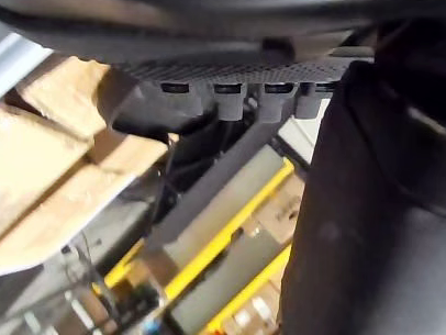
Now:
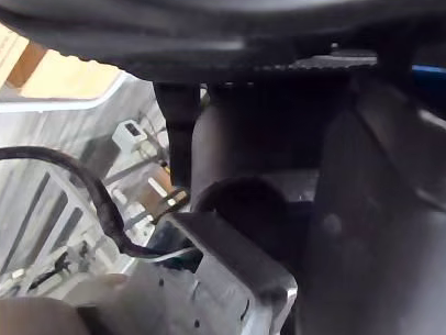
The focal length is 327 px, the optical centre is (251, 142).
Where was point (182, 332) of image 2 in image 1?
out of view
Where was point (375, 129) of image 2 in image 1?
on the gripper
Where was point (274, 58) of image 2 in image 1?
on the gripper
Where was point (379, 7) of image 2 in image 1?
on the gripper
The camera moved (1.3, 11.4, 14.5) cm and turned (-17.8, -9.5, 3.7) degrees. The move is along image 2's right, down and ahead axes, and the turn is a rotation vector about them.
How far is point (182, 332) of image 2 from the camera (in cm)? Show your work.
Same point in image 1: out of view, so can't triangulate
Depth ~ 10.5 cm
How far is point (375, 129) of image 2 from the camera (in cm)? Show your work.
Same point in image 1: it moves with the camera, so can't triangulate
Depth ~ 5.6 cm
